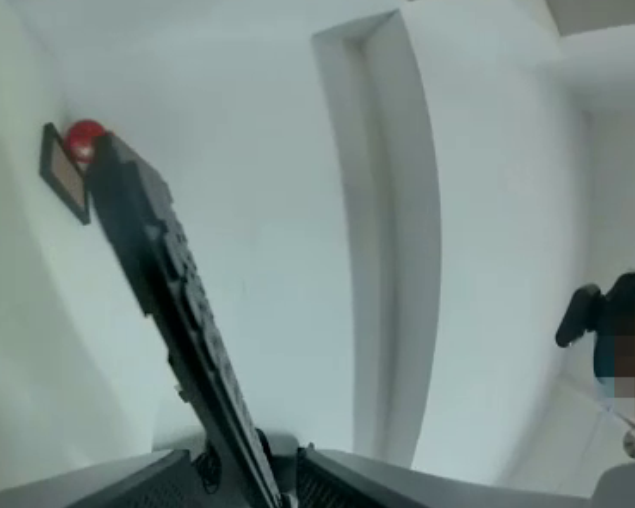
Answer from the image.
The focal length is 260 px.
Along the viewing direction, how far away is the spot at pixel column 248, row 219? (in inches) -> 23.4
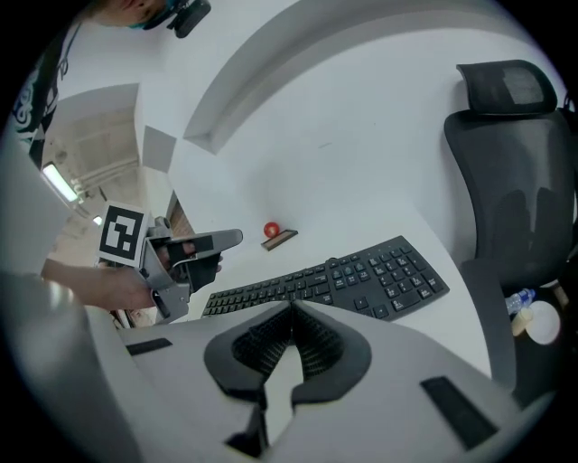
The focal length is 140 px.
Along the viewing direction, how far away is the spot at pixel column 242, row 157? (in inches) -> 25.1
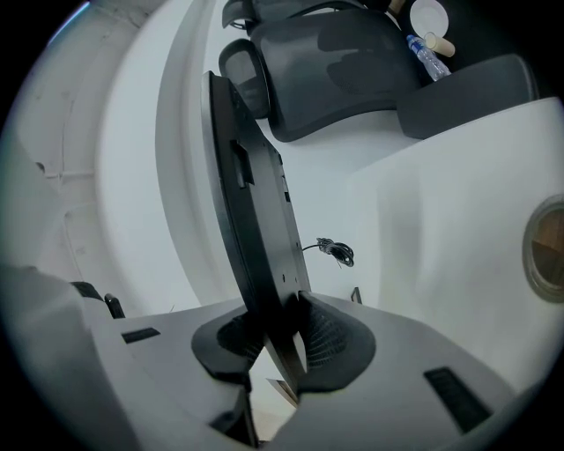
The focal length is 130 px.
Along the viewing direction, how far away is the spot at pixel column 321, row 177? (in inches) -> 18.9
